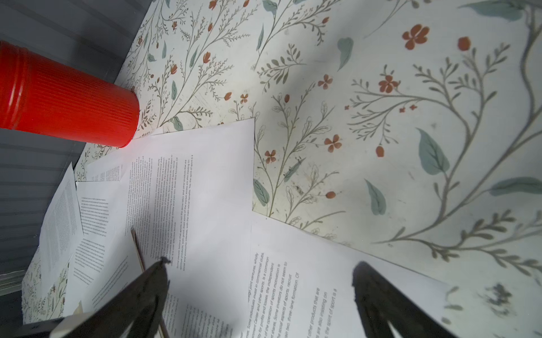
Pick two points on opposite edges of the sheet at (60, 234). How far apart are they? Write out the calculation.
True size: about 30.2 cm
Opposite edges: (46, 293), (74, 181)
Size in the image = sqrt((74 - 46)^2 + (293 - 181)^2) = 115 px
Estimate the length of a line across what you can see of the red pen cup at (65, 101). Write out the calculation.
True size: about 9.8 cm
Opposite edges: (59, 137), (71, 68)
Size in the image = sqrt((71 - 59)^2 + (137 - 68)^2) = 70 px
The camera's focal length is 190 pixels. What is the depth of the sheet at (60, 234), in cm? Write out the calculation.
Depth = focal length * true size / size in the image = 190 * 30.2 / 115 = 49.9 cm
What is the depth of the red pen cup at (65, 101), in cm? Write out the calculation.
Depth = focal length * true size / size in the image = 190 * 9.8 / 70 = 26.6 cm
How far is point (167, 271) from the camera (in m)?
0.261
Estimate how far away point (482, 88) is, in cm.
12.1
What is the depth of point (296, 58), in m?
0.192
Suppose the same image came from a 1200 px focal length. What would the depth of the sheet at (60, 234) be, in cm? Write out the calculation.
Depth = focal length * true size / size in the image = 1200 * 30.2 / 115 = 315.1 cm
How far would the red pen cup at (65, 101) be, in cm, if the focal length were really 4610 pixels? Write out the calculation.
Depth = focal length * true size / size in the image = 4610 * 9.8 / 70 = 645.4 cm
